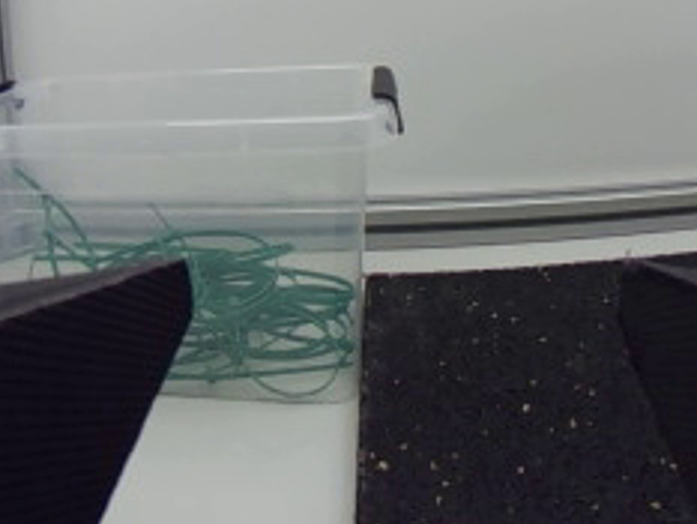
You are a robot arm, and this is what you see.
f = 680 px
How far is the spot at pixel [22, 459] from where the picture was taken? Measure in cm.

Approximately 7.0 centimeters.

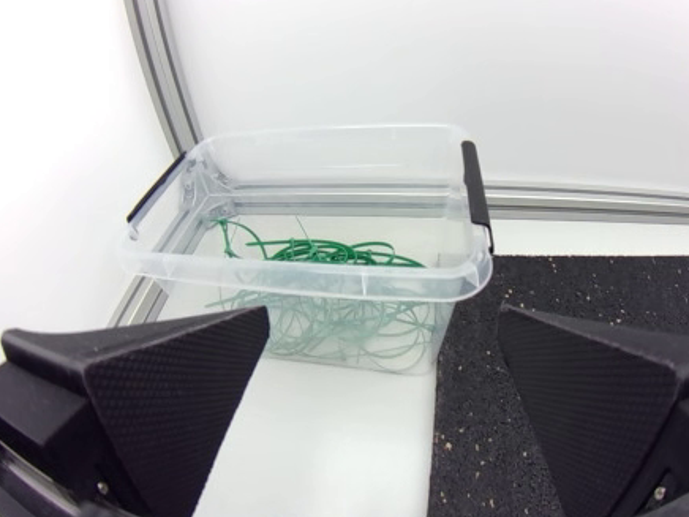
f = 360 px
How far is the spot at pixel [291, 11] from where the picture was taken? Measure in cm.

Approximately 35.6 centimeters.

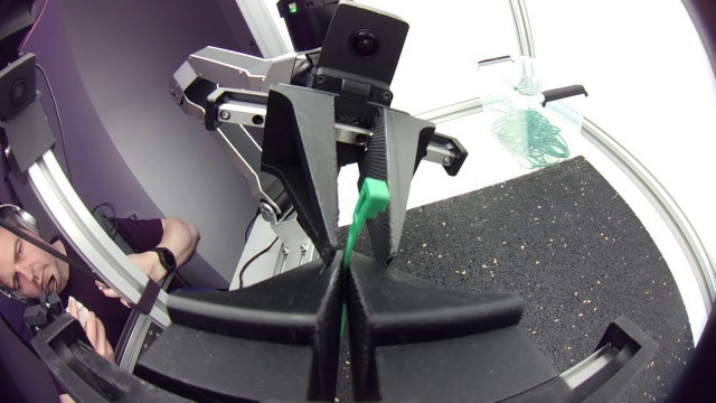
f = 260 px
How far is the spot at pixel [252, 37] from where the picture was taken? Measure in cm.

Approximately 224.6 centimeters.

